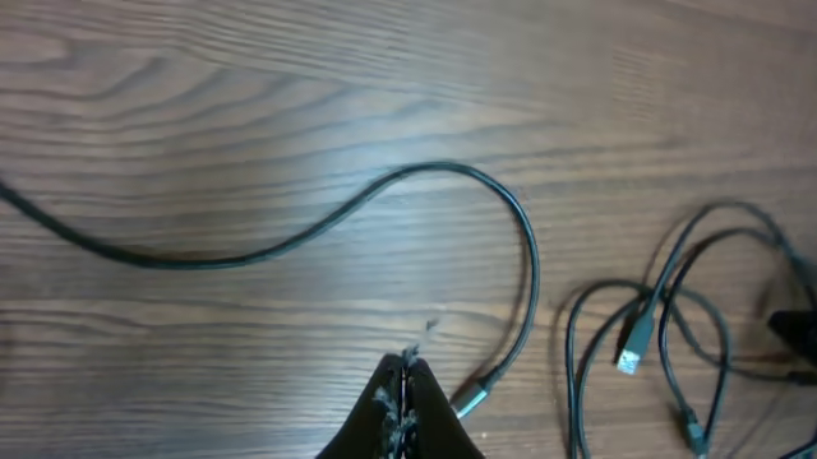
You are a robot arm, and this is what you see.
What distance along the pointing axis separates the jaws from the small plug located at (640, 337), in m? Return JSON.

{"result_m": 0.149}

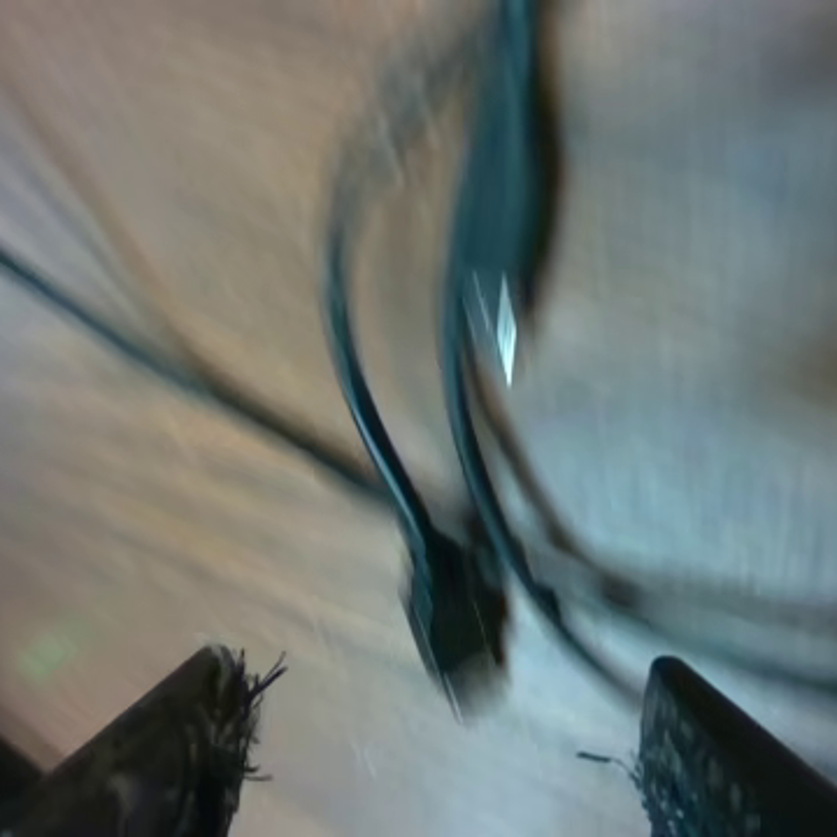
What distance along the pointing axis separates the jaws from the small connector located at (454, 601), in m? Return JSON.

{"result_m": 0.063}

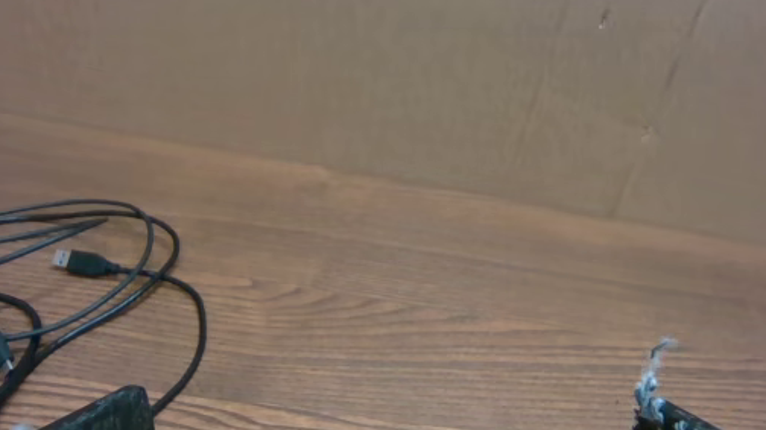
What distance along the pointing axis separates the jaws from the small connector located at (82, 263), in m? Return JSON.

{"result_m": 0.247}

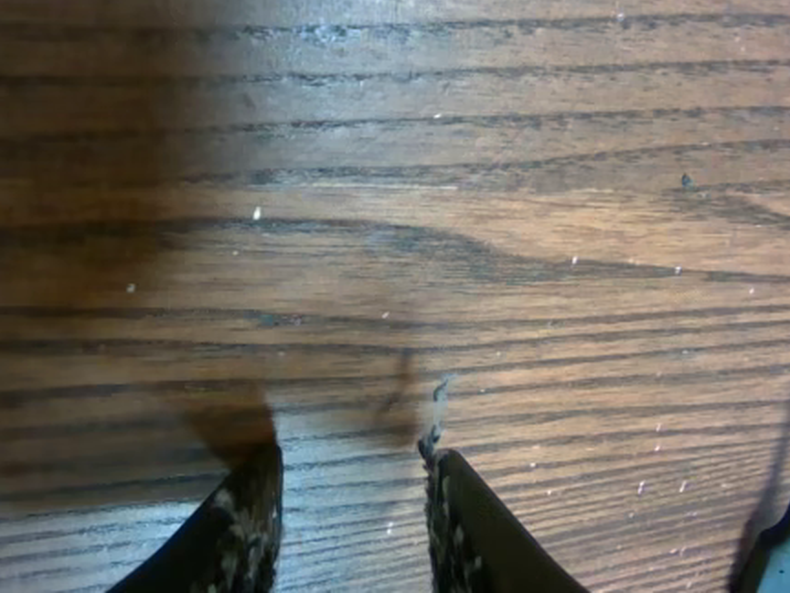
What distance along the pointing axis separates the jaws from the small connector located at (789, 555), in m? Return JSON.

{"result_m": 0.029}

